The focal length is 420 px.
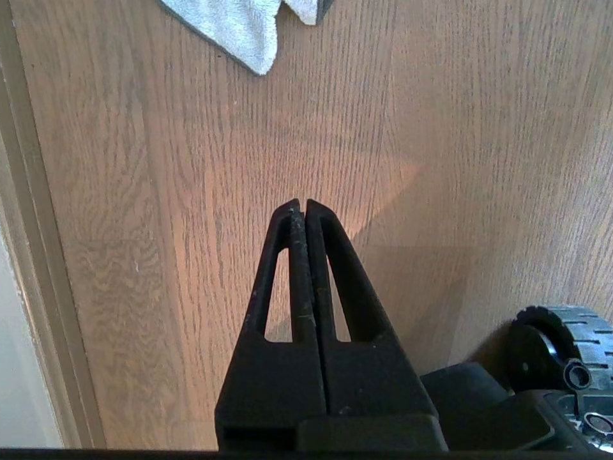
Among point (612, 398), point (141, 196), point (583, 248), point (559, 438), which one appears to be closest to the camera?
point (559, 438)

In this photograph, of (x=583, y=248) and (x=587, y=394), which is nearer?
(x=587, y=394)

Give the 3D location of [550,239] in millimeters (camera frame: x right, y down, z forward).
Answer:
(286, 11, 523)

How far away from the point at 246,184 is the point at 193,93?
11.1 centimetres

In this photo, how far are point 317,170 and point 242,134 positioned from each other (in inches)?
3.54

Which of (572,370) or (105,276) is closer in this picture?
(572,370)

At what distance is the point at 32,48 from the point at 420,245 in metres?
0.47

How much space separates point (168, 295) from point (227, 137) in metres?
0.21

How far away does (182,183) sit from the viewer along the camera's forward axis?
45.7cm

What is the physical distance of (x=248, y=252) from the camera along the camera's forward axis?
19.64 inches

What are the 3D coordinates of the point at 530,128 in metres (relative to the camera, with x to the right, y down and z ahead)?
(0.235, -0.107, 0.466)

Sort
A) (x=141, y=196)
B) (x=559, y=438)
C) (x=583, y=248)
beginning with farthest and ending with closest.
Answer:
1. (x=583, y=248)
2. (x=141, y=196)
3. (x=559, y=438)

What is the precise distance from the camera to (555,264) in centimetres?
53.7

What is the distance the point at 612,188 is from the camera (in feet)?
1.65

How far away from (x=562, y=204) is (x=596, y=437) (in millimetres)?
254

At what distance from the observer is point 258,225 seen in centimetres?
48.6

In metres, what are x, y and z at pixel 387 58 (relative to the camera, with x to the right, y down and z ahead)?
(0.078, -0.170, 0.425)

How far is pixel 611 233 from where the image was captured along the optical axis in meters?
0.53

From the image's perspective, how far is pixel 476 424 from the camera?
0.39m

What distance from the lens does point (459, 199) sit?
49.3cm

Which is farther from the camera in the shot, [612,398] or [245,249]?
[245,249]

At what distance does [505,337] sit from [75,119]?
58.8 cm

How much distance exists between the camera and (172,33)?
39.6 centimetres
